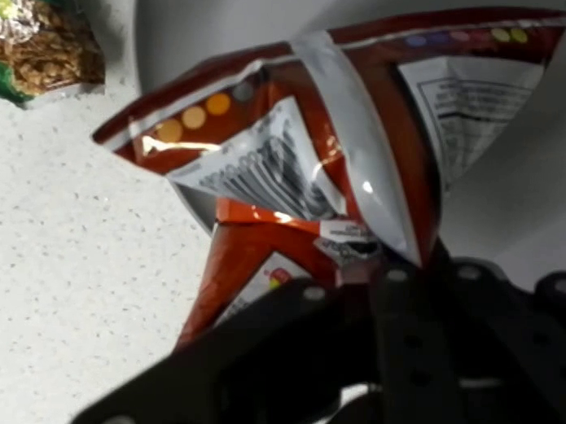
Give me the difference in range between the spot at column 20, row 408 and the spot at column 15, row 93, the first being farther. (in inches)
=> 5 inches.
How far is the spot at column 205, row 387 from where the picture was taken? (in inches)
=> 4 inches.
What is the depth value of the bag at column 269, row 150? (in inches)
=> 6 inches.
